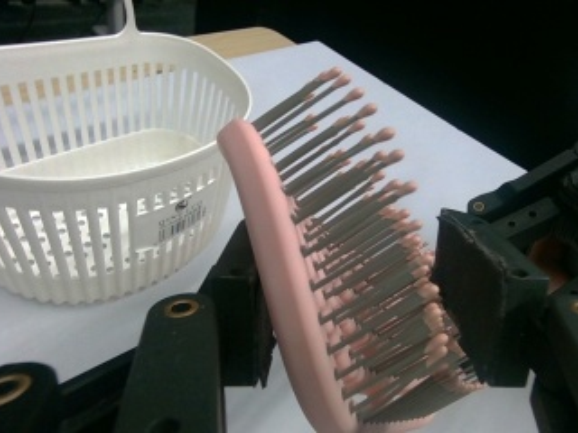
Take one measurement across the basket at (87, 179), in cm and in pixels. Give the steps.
Actual span ~ 15.0 cm
Opposite edges: (96, 36), (96, 300)
Apparent span = 300 - 36 = 264 px
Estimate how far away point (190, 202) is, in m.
0.20
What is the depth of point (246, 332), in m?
0.07
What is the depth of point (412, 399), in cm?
9.6
